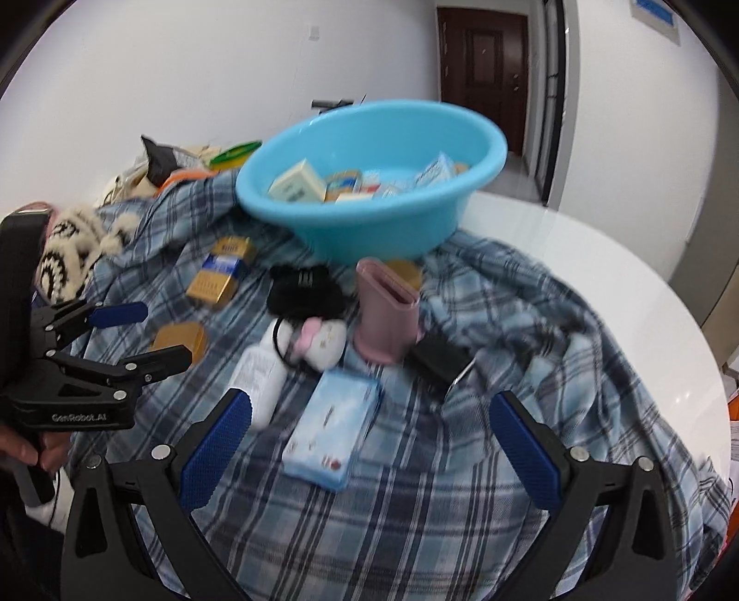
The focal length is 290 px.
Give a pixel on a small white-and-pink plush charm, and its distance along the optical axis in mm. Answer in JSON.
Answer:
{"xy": [318, 342], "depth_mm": 211}

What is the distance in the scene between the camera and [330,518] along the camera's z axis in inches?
5.66

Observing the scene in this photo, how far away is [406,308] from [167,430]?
8.85 inches

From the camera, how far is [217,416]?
0.082m

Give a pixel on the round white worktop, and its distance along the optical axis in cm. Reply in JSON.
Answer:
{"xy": [600, 259], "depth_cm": 32.0}

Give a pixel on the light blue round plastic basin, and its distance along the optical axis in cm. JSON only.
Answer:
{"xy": [378, 231], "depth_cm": 24.1}

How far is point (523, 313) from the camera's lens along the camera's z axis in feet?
0.669

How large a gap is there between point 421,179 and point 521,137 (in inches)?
158.96

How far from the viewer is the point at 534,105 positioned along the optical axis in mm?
2243

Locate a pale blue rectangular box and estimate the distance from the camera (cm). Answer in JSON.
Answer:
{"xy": [332, 432], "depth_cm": 16.5}

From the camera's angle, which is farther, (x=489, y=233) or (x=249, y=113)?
(x=249, y=113)

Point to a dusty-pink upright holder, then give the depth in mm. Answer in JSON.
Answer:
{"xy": [385, 314], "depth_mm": 199}

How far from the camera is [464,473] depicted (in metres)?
0.159

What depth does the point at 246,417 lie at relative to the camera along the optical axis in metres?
0.101

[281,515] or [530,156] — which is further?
[530,156]

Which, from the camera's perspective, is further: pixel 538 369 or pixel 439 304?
pixel 439 304

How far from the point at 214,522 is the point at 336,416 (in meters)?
0.125

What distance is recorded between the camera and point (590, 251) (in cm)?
33.4

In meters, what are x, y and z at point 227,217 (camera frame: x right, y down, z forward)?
(-0.191, -0.125, 0.337)

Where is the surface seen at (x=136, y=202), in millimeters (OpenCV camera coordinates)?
(-435, -201, 372)

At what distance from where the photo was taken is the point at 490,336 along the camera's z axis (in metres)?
0.200

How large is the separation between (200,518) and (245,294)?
9.24 inches

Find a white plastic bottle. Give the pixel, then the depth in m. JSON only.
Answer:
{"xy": [258, 374], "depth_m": 0.183}
